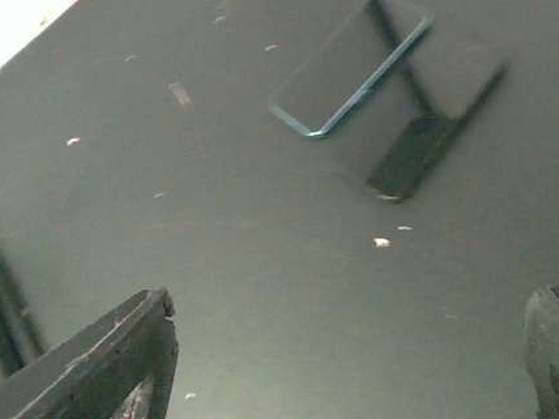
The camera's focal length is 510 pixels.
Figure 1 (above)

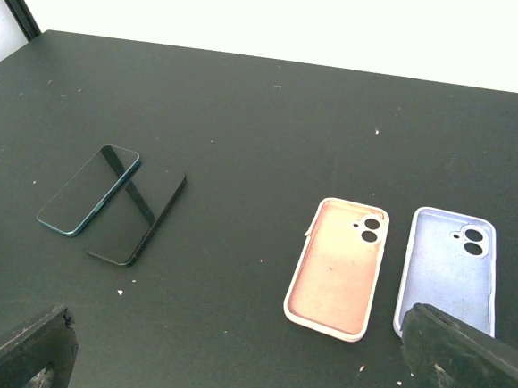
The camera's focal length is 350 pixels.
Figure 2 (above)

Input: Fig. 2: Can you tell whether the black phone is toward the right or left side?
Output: left
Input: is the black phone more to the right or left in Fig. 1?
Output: right
